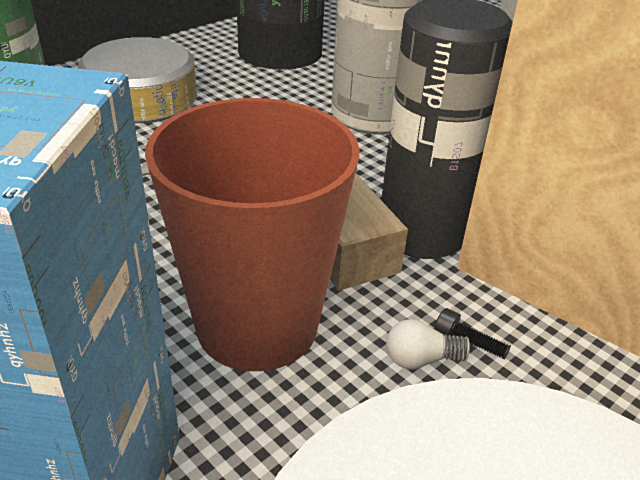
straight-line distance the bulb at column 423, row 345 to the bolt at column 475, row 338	3.4cm
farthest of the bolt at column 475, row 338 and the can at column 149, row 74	the can
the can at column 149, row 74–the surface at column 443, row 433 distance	33.0cm
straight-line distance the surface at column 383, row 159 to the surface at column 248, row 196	16.4cm
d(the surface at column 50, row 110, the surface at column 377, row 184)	29.9cm
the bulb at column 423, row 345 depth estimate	30.3cm
